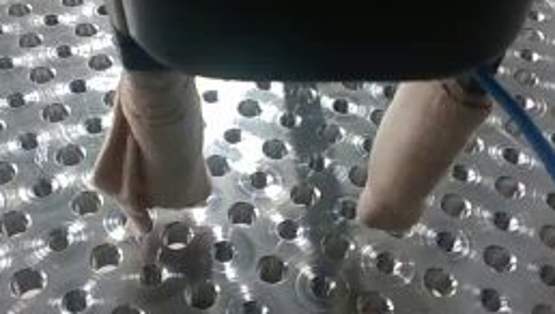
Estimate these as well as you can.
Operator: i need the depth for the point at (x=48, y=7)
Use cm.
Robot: around 24.7 centimeters
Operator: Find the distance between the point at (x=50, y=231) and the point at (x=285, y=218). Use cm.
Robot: around 6.5 centimeters
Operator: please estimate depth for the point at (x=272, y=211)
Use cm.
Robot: around 19.0 centimeters
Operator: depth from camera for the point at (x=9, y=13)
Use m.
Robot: around 0.242 meters
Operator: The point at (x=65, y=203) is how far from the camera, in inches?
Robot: around 7.3 inches
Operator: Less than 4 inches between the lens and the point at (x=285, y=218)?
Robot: no
